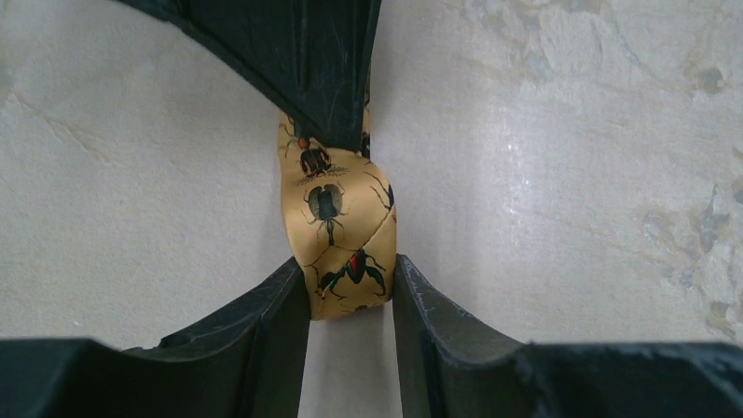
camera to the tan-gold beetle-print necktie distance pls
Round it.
5 inches

